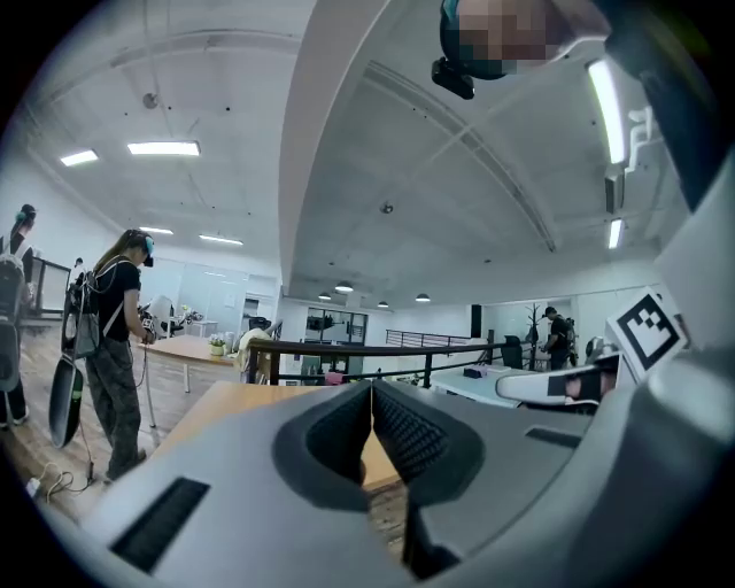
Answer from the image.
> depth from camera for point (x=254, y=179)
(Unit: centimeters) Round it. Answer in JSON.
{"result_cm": 269}
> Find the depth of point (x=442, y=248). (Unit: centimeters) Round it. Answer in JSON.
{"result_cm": 432}
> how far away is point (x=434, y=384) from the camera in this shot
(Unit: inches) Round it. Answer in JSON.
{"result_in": 56}
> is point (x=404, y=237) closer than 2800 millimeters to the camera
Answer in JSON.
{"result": false}
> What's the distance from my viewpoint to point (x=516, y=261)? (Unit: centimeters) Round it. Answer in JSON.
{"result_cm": 387}
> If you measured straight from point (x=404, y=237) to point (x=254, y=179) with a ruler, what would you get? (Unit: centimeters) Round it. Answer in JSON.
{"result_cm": 353}
